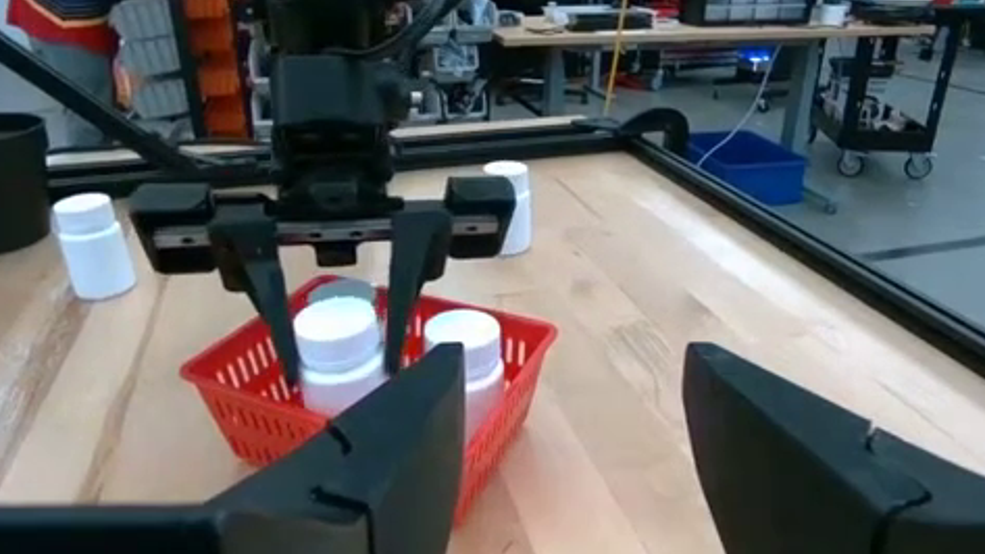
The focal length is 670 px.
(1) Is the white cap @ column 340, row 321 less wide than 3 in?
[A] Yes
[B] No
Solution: [A]
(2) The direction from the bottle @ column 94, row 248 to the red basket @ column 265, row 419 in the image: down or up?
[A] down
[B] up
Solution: [A]
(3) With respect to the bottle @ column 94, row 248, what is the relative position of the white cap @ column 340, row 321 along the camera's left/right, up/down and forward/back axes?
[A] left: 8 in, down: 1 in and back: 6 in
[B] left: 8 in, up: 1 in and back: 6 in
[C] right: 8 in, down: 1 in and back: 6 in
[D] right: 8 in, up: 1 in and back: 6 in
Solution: [C]
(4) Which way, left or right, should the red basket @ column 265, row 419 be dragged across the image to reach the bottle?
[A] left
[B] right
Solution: [A]
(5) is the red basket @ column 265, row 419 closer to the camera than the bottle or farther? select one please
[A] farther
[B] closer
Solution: [B]
